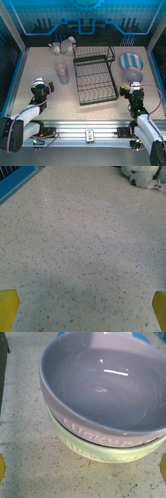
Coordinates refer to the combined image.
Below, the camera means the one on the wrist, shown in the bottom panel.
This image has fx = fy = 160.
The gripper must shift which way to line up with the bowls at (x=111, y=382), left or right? Right.
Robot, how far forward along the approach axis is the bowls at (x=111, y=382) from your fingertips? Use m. 0.14 m.
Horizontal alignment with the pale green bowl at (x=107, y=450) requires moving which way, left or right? Right.
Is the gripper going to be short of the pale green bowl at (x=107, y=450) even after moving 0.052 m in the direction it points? No.
